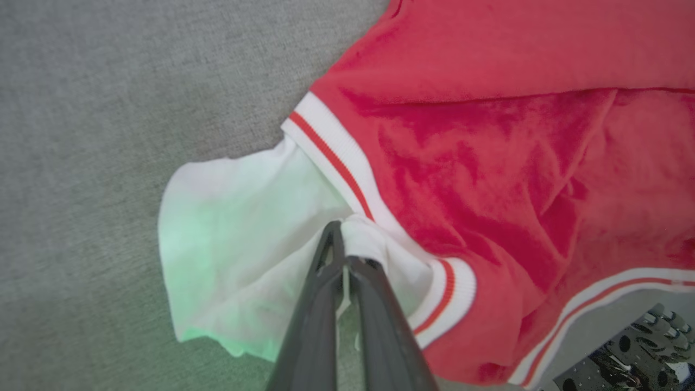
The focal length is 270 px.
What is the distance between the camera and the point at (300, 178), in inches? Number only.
4.8
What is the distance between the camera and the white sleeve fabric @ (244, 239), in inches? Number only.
4.6
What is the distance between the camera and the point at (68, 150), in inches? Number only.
4.6
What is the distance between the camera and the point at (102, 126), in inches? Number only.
4.7
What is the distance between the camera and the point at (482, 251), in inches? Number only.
5.2
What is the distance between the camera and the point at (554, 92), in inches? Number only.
5.9
